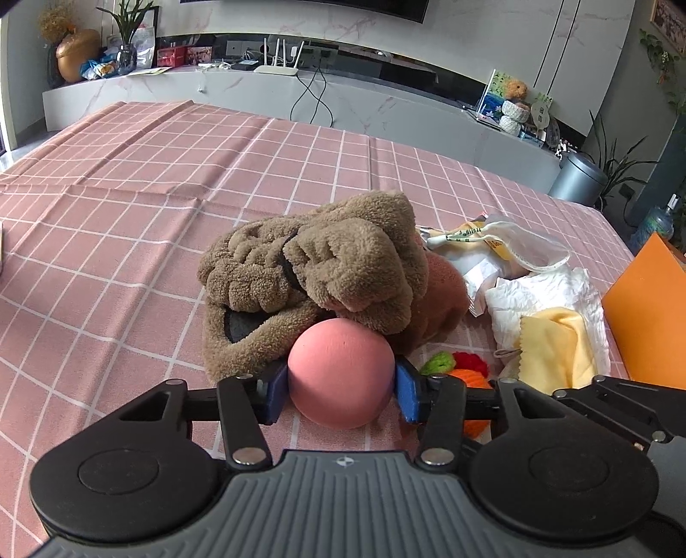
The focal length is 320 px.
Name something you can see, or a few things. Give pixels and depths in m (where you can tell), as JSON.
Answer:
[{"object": "orange box", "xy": [648, 317]}, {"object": "pink checked tablecloth", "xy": [129, 258], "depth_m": 0.210}, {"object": "pink ball", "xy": [338, 360], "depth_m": 0.124}]

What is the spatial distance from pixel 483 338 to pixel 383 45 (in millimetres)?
1604

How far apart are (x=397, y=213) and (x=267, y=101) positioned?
142.1cm

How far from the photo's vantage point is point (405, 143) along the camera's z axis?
1.392m

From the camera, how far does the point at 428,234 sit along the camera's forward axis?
29.4 cm

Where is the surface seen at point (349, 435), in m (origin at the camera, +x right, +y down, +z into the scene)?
(0.002, 0.082, 0.163)

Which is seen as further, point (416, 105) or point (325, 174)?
point (416, 105)

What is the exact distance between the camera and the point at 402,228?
166mm

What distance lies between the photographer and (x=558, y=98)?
4.184 feet

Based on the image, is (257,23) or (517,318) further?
(257,23)

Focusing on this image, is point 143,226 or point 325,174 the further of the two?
point 325,174

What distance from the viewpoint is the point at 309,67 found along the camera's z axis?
1314 mm

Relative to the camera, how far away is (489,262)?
256mm

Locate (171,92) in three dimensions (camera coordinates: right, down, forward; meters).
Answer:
(-0.863, -0.968, 1.188)

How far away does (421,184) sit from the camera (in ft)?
1.271

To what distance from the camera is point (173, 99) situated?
121.7cm

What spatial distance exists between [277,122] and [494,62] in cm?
148.4

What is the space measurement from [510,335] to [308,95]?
4.575 feet
